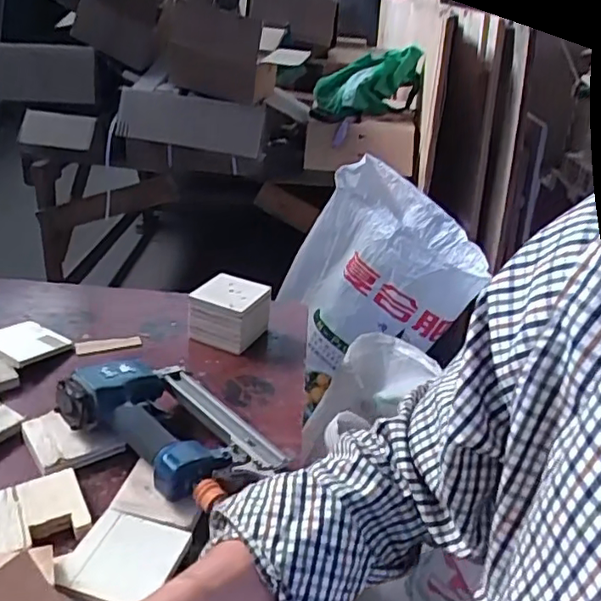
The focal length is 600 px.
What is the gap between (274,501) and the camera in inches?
15.00

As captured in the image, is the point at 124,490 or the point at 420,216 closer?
the point at 124,490

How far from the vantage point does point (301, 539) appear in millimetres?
363

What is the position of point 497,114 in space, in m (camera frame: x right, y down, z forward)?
(0.468, -0.441, 1.428)

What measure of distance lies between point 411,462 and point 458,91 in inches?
49.88

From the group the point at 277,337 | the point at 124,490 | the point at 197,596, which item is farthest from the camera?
the point at 277,337

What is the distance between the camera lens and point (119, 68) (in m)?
1.59

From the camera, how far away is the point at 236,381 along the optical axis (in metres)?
0.82

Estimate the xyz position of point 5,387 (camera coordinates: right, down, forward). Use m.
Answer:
(-0.366, 0.108, 0.748)

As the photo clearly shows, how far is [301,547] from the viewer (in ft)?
1.19

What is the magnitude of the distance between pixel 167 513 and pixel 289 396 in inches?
9.90

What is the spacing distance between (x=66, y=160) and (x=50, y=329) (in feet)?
3.07

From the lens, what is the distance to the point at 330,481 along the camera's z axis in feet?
1.32

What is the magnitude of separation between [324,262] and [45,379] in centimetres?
75.7

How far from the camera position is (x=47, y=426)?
0.67 meters

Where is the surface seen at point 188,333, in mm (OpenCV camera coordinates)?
(-163, 48, 882)

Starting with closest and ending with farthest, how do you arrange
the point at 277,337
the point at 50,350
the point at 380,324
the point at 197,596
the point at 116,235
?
1. the point at 197,596
2. the point at 50,350
3. the point at 277,337
4. the point at 380,324
5. the point at 116,235

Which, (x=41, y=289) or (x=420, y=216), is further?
(x=420, y=216)

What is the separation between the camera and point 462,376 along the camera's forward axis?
1.105 feet

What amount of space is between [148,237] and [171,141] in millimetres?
1316

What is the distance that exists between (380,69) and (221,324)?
1.15 m

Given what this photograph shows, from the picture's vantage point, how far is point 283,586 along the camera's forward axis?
351 millimetres

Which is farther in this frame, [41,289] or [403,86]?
[403,86]
